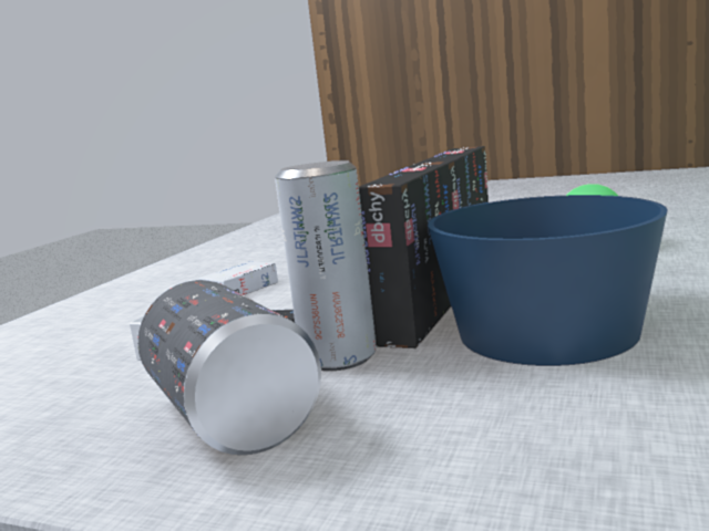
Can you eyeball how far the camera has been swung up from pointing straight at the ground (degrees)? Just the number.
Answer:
76
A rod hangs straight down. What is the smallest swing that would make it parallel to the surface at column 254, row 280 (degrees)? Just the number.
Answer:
0
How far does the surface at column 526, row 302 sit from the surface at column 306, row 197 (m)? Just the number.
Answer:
0.148
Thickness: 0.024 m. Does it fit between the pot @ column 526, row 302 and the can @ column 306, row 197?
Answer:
Yes.
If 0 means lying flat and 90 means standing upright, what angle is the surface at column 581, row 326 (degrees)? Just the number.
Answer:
79
